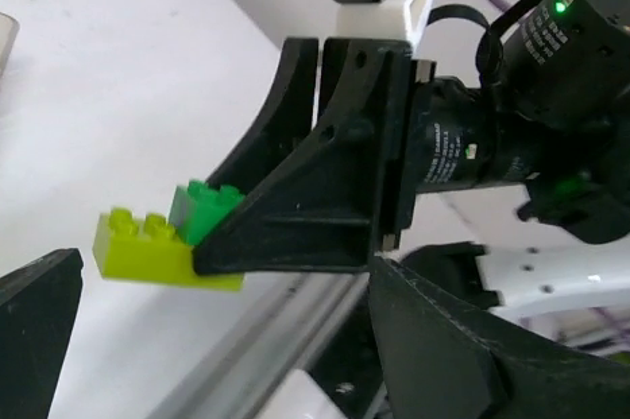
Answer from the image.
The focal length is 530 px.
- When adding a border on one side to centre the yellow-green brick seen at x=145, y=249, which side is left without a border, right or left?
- Right.
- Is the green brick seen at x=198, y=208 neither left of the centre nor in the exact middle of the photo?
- No.
